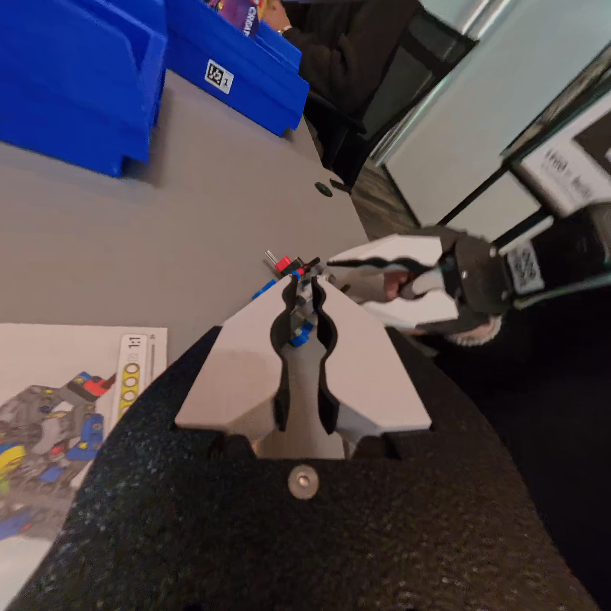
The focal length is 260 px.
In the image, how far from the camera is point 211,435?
0.203 ft

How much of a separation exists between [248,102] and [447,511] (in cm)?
59.5

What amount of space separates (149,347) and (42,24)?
0.179m

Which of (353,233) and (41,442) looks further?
(353,233)

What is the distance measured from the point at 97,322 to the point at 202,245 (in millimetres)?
102

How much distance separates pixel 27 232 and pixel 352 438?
222 mm

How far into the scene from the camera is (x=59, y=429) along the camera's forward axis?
4.57 inches

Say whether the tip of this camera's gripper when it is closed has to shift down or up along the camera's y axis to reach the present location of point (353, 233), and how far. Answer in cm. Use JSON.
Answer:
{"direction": "up", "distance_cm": 9.7}

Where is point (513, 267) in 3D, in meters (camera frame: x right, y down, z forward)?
(0.180, -0.033, 0.222)

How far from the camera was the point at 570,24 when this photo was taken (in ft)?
7.058

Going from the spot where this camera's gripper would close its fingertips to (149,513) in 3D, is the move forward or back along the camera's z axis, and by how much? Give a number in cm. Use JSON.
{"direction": "back", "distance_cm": 10.7}

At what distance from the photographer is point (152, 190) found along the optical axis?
0.230 m

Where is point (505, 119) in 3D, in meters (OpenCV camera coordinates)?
(1.925, -1.793, 2.471)

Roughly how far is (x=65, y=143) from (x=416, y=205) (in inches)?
139.49

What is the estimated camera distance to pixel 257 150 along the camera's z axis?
1.229 ft

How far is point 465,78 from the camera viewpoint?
9.217 feet

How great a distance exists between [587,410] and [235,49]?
63.0cm

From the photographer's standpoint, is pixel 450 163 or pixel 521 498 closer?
pixel 521 498

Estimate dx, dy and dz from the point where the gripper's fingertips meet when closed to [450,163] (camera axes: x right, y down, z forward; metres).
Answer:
(1.620, -1.574, 2.707)

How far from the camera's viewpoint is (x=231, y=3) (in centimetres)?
39.0

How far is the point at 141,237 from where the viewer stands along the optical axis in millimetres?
200

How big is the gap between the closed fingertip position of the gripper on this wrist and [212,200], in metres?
0.176

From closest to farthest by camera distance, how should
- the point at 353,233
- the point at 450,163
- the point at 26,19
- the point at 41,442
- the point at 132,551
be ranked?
the point at 132,551 < the point at 41,442 < the point at 26,19 < the point at 353,233 < the point at 450,163

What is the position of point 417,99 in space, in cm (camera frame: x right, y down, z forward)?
(36.6, -67.3, 83.9)

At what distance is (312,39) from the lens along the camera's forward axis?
2.320ft

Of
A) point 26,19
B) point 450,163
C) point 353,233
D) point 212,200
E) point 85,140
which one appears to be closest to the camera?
point 26,19

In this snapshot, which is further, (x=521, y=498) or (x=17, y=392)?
(x=17, y=392)
